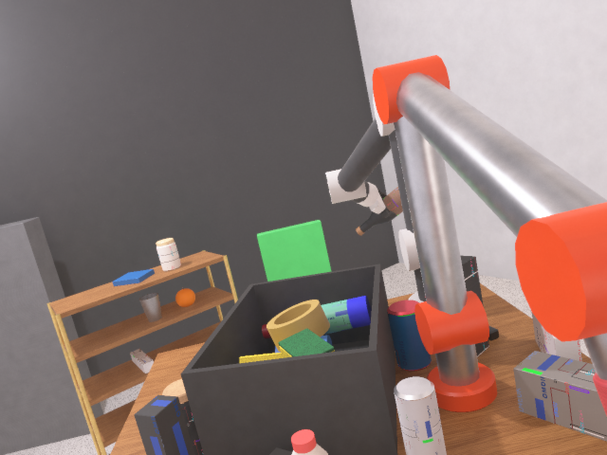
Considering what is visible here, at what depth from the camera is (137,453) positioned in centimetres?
88.3

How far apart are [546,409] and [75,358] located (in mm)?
1593

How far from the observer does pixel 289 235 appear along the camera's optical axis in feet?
7.51

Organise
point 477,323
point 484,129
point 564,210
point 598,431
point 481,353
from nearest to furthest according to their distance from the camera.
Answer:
1. point 564,210
2. point 484,129
3. point 598,431
4. point 477,323
5. point 481,353

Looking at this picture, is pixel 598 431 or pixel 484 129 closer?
pixel 484 129

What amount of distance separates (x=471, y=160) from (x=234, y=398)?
50.0 cm

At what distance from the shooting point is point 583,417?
68.8 centimetres

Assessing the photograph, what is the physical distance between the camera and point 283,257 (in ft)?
7.57

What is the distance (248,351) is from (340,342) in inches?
8.75

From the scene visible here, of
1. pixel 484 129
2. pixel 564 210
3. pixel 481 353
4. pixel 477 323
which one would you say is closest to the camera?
pixel 564 210

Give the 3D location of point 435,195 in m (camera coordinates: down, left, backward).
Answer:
(-0.048, -0.199, -0.752)

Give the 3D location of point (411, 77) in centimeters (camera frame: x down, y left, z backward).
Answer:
(-21.1, -15.1, -70.3)

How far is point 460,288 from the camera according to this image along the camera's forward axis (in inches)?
30.84

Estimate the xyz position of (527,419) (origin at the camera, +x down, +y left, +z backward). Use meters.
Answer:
(0.288, -0.336, -0.749)

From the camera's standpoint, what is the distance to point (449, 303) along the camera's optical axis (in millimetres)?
781

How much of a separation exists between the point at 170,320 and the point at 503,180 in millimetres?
1746

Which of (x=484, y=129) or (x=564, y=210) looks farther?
(x=484, y=129)

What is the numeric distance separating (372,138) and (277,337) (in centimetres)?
57.0

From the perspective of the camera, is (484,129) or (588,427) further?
(588,427)

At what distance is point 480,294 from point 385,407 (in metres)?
0.35

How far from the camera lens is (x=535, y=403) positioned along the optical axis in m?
0.74

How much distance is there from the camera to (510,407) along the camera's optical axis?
0.79 m

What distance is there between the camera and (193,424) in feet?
2.65
